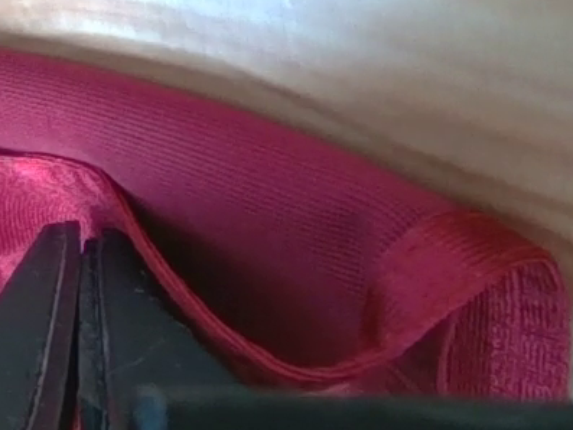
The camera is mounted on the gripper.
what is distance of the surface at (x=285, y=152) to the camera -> 11.3 cm
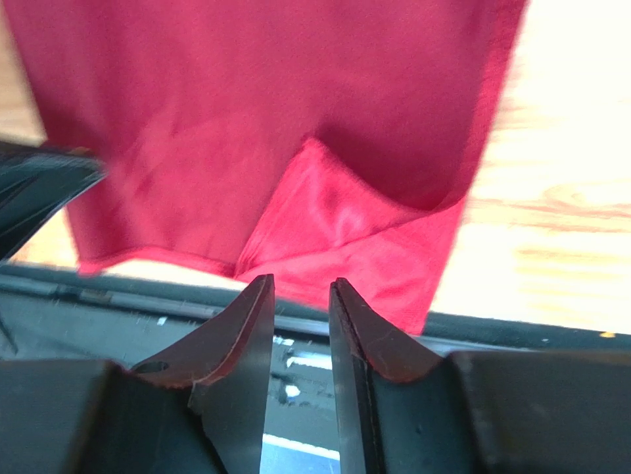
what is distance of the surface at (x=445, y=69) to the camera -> 17.0 cm
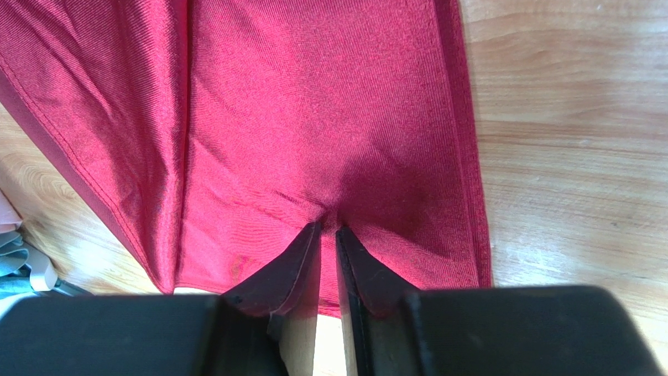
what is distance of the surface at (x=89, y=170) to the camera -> 22.3 cm
